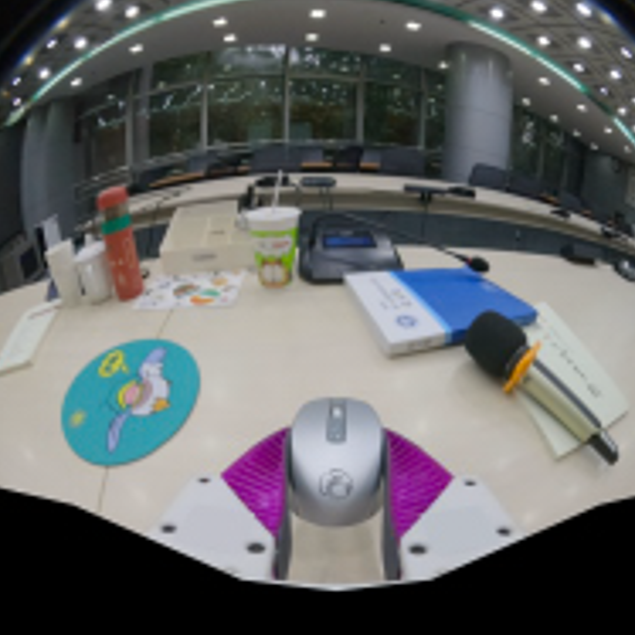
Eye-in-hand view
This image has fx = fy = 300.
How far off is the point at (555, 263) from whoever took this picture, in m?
0.74
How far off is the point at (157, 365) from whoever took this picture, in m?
0.35
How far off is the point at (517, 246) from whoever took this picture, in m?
2.24
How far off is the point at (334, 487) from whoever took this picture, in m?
0.11
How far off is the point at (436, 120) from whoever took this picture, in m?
4.45
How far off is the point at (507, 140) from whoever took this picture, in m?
2.84
